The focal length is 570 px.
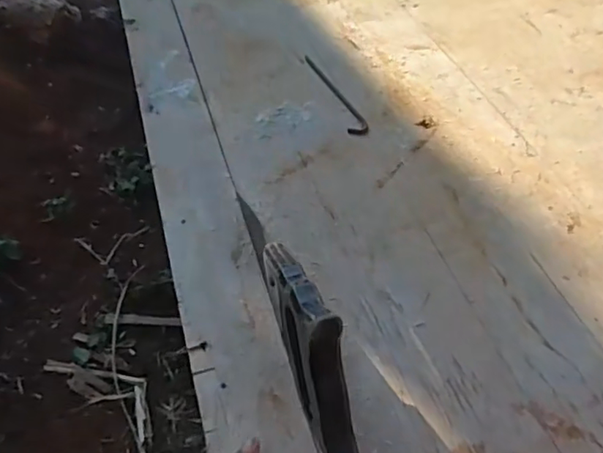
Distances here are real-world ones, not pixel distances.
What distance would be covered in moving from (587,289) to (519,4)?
25.03 inches

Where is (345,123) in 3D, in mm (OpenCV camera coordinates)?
(65, -150, 835)

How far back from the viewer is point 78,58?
3.796 ft

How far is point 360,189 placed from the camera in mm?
752

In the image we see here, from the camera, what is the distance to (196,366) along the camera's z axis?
0.584 meters

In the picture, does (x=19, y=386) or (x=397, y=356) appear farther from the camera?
(x=19, y=386)

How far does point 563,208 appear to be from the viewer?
2.299 ft

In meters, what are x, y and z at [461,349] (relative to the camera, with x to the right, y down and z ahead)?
(0.164, 0.126, 0.584)

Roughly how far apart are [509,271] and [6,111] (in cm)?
88.6

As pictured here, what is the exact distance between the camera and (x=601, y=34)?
0.961 meters

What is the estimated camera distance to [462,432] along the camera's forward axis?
0.529 m

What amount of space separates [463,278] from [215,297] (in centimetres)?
27.8

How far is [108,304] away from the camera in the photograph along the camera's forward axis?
78.1 cm

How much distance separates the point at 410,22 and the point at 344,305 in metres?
0.624

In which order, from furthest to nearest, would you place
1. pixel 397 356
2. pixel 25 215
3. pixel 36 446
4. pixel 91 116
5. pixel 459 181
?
pixel 91 116 > pixel 25 215 > pixel 459 181 > pixel 36 446 > pixel 397 356

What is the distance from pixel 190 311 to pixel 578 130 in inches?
22.82

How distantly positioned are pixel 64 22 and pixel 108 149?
0.343 metres

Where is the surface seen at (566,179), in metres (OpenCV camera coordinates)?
(0.344, -0.061, 0.733)

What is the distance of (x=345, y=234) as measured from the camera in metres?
0.701

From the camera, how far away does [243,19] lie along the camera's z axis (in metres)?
1.047

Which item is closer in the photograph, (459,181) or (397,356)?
(397,356)

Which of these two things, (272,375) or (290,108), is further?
(290,108)

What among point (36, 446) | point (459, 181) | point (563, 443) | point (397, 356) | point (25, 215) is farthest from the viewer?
point (25, 215)
